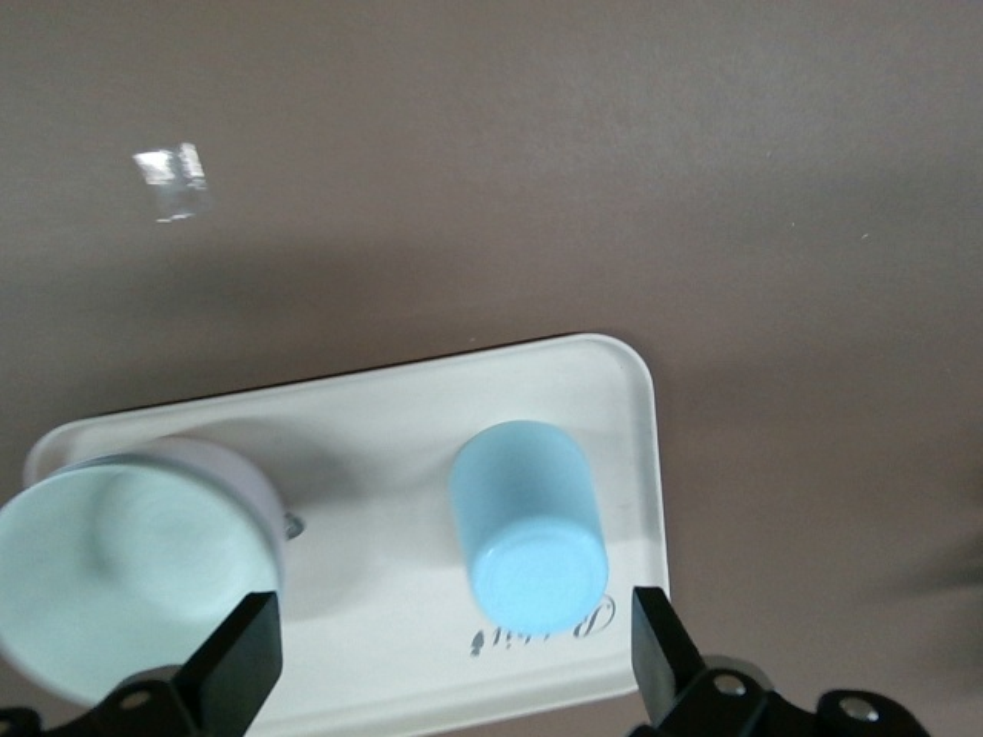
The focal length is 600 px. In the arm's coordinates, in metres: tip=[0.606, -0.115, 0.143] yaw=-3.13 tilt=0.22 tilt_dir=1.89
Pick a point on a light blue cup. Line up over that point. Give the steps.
Light blue cup: at (524, 502)
Spot straight below the gripper: (455, 412)
Offset right in the image ≈ 0.027 m
Offset up in the image ≈ -0.011 m
Image right, in the arm's axes = (cos(yaw), sin(yaw)) = (cos(-3.13), sin(-3.13)) = (-1.000, -0.012)
Image up, in the arm's axes = (-sin(yaw), cos(yaw)) = (0.012, -1.000)
Move = offset right × image right + offset up × image up = 0.027 × (-1.000, -0.012) + (-0.011) × (0.012, -1.000) = (-0.027, 0.011) m
New position = tip + move = (0.606, -0.115) + (-0.027, 0.011) = (0.579, -0.104) m
Length of the move = √((-0.027)² + 0.011²) = 0.029 m
Lined up before the move (within 0.02 m)? 0.029 ≥ 0.02, so no
